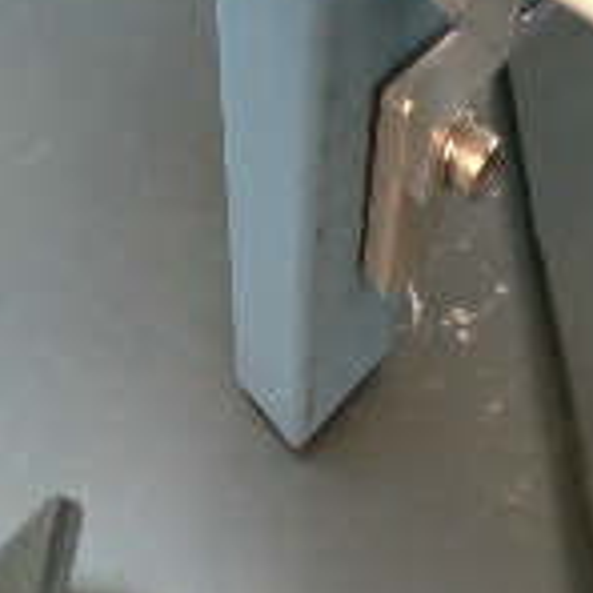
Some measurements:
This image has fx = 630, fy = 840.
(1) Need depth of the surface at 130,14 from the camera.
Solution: 272 mm
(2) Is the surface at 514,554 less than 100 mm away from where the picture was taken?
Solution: nope
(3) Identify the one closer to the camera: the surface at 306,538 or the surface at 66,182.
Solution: the surface at 306,538
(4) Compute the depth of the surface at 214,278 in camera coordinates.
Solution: 202 mm
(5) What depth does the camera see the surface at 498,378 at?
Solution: 186 mm
